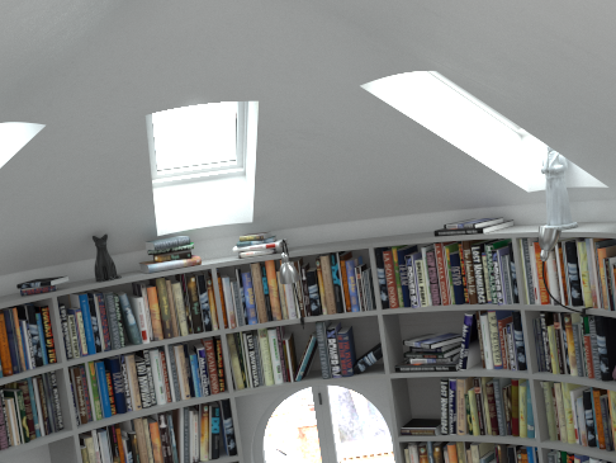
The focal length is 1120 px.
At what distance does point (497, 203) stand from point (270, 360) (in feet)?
5.38

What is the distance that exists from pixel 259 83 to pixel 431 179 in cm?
126

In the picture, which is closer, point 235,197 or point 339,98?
point 339,98

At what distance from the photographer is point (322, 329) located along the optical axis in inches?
261

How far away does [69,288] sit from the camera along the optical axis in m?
6.28

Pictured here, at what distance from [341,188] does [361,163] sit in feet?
1.06

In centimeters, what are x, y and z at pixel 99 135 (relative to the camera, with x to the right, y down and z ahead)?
(-103, -48, 560)

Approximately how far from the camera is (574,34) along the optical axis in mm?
3568

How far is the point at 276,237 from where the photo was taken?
694cm

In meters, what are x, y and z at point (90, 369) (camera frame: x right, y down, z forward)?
(-1.22, 0.78, 6.40)

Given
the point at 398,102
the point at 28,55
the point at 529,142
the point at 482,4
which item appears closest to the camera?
the point at 482,4

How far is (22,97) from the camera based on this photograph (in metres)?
4.79

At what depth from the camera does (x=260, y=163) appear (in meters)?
6.23

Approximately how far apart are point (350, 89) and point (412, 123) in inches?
15.8

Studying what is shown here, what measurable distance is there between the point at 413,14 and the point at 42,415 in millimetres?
3268

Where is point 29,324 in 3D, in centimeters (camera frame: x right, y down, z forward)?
(-151, 50, 619)

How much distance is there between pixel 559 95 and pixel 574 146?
840 millimetres

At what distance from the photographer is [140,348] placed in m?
6.47

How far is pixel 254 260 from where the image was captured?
6.60 meters

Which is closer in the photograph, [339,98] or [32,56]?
[32,56]

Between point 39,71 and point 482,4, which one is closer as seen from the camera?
point 482,4

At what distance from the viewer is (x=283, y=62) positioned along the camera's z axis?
541 cm

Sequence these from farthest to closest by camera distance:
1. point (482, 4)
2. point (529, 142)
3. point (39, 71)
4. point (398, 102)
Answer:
1. point (529, 142)
2. point (398, 102)
3. point (39, 71)
4. point (482, 4)
